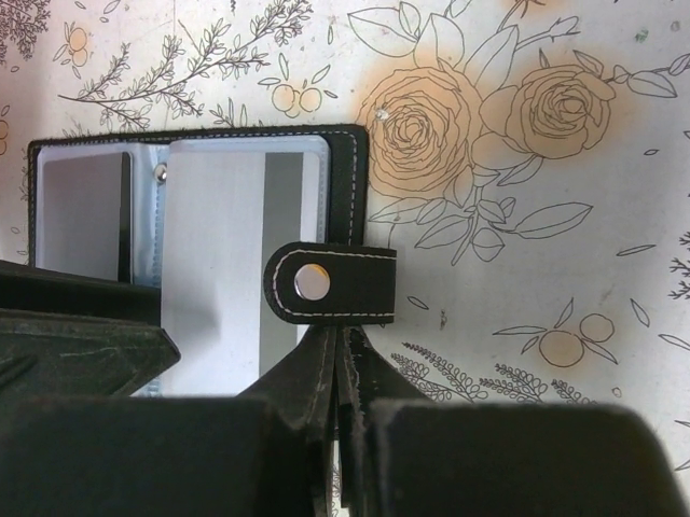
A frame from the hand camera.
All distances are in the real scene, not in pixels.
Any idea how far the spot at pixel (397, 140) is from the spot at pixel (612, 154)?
~6.1 centimetres
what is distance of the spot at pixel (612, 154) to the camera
12.6 centimetres from the camera.
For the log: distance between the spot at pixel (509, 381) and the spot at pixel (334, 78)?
They're about 11.1 centimetres apart.
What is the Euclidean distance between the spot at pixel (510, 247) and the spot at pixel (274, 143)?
The distance is about 8.0 centimetres.
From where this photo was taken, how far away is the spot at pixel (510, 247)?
Roughly 13.7 centimetres from the viewpoint.
